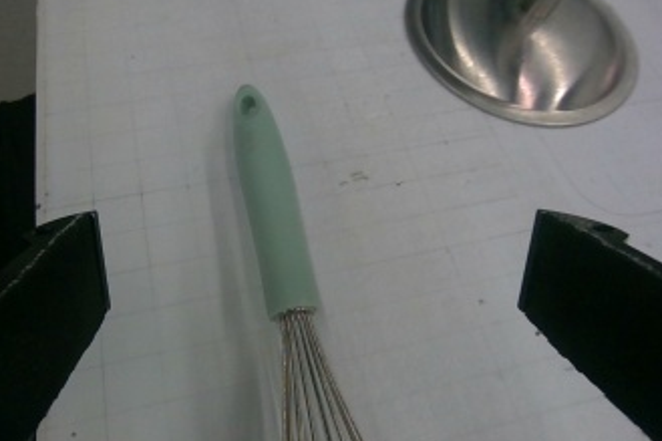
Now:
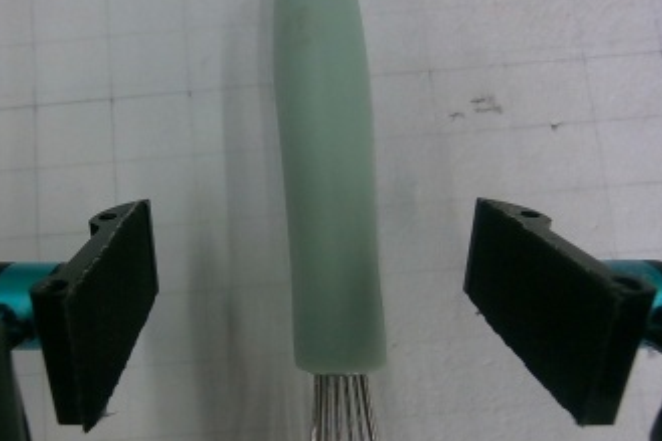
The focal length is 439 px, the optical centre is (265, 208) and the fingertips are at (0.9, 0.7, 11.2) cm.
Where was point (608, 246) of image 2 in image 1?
[443, 243]
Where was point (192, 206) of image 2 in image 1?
[195, 247]
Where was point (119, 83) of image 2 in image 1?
[145, 184]
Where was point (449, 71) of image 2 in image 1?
[335, 161]
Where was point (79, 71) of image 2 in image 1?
[120, 180]
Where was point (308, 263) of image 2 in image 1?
[268, 255]
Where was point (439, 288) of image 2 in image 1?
[350, 280]
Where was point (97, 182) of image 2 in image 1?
[135, 241]
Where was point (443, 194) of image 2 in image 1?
[343, 226]
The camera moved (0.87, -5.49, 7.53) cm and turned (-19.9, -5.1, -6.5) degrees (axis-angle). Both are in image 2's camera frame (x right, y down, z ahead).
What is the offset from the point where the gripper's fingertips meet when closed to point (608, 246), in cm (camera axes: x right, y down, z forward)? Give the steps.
In image 1: (443, 243)
Lens distortion: small
With the camera's turn undone = (443, 243) rotated by (19.9, 5.1, 6.5) degrees = (499, 110)
Shift in y = 110 - 246 = -136 px
Pixels from centre = 110 - 208 = -98 px
Depth = (focal length × move down - pixels from centre × move ahead) / shift = (439 × (-5.49) - (-98) × 7.53) / (-136) = (-2410.11 - (-737.94)) / (-136) = -1672.17 / (-136) = 12.3 cm
Right of the camera = (x - centre x) × depth / focal length = (608 - 265) × 12.3 / 439 = 9.6 cm
Down from the camera = (y - centre y) × depth / focal length = (246 - 208) × 12.3 / 439 = 1.1 cm
From the fingertips = (right, down, depth) - fingertips = (9.6, 1.1, 12.3) - (0.9, 0.7, 11.2) = (8.7, 0.4, 1.1) cm
Is that point where the fingertips would close? no
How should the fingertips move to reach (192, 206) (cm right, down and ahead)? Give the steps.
In image 1: (195, 247)
Lens distortion: small
With the camera's turn undone = (195, 247) rotated by (19.9, 5.1, 6.5) degrees = (238, 86)
Shift in y = 86 - 206 = -120 px
Pixels from centre = 86 - 208 = -122 px
Depth = (focal length × move down - pixels from centre × move ahead) / shift = (439 × (-5.49) - (-122) × 7.53) / (-120) = (-2410.11 - (-918.66)) / (-120) = -1491.45 / (-120) = 12.4 cm
Right of the camera = (x - centre x) × depth / focal length = (192 - 265) × 12.4 / 439 = -2.1 cm
Down from the camera = (y - centre y) × depth / focal length = (206 - 208) × 12.4 / 439 = -0.1 cm
From the fingertips = (right, down, depth) - fingertips = (-2.1, -0.1, 12.4) - (0.9, 0.7, 11.2) = (-3.0, -0.8, 1.2) cm
Is that point where the fingertips would close? maybe
